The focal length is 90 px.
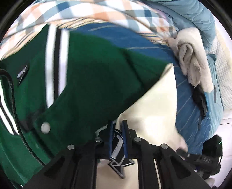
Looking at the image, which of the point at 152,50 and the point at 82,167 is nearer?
the point at 82,167

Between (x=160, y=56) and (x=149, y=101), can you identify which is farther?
(x=160, y=56)

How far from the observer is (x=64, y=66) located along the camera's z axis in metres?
0.110

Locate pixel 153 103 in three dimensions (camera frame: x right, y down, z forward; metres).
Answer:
(0.061, 0.008, 0.137)

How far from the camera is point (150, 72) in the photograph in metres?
0.152

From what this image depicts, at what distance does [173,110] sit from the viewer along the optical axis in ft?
0.503

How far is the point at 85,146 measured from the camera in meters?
0.066

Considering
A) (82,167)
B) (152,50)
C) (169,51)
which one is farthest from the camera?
(169,51)

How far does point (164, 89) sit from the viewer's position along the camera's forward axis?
0.142m

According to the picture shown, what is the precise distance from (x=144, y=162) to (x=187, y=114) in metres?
0.263

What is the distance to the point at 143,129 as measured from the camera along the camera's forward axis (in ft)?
0.430

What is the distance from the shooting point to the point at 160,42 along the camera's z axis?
0.701 ft

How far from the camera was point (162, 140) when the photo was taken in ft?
0.516

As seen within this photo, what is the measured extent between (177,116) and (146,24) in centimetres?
26.5

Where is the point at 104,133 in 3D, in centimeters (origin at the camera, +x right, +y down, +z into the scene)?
(-1.3, 3.7, 8.8)

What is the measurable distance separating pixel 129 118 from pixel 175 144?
181 millimetres
